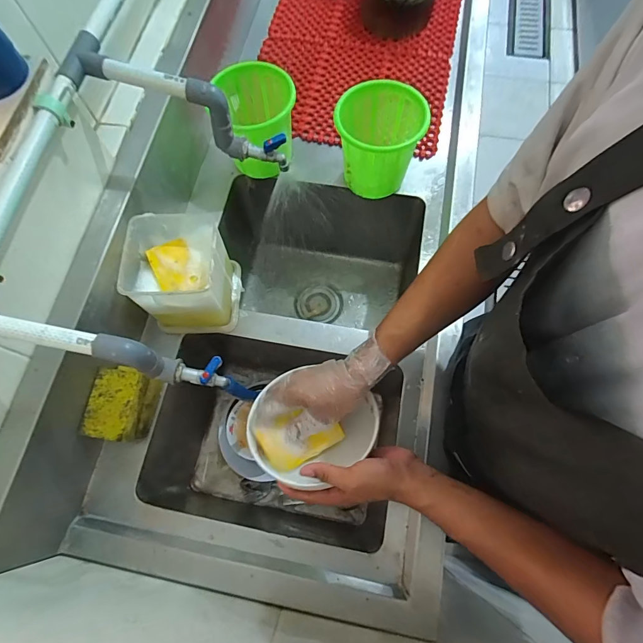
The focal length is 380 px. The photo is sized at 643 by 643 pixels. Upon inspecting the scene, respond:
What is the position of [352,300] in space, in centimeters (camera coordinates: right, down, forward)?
(8.2, -5.4, 100.7)

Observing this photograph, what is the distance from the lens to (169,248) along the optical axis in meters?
0.632

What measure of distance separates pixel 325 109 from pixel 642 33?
764 millimetres

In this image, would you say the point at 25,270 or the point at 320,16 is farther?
the point at 320,16

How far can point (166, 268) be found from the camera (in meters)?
0.621

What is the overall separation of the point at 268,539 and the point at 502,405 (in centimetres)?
43.7

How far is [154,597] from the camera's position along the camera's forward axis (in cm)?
46.9

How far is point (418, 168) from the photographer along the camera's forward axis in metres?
0.830

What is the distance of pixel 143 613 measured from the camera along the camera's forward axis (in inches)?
16.57

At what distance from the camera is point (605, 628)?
0.284 meters

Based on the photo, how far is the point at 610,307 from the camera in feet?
0.724

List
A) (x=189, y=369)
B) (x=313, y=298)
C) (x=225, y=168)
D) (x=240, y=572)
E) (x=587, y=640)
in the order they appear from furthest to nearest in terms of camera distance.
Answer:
(x=313, y=298), (x=225, y=168), (x=240, y=572), (x=189, y=369), (x=587, y=640)

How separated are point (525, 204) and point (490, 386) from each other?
17.9 centimetres

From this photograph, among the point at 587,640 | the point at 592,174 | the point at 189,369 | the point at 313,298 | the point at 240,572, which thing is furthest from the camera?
the point at 313,298

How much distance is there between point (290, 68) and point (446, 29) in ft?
1.312

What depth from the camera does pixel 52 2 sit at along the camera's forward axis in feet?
3.443

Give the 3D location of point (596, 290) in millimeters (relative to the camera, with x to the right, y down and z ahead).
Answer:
(163, -18, 228)

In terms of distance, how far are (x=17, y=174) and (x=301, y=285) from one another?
662 millimetres

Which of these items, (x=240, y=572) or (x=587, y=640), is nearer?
(x=587, y=640)

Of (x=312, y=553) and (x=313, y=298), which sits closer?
(x=312, y=553)

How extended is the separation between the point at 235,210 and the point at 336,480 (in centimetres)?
65.5

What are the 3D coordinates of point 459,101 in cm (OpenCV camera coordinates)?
(31.2, -49.7, 89.9)

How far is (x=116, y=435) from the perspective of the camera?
21.69 inches
